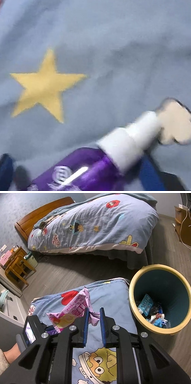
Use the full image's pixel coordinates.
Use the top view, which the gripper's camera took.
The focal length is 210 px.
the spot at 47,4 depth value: 164 millimetres
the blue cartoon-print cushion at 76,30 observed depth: 154 millimetres
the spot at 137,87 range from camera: 138 millimetres
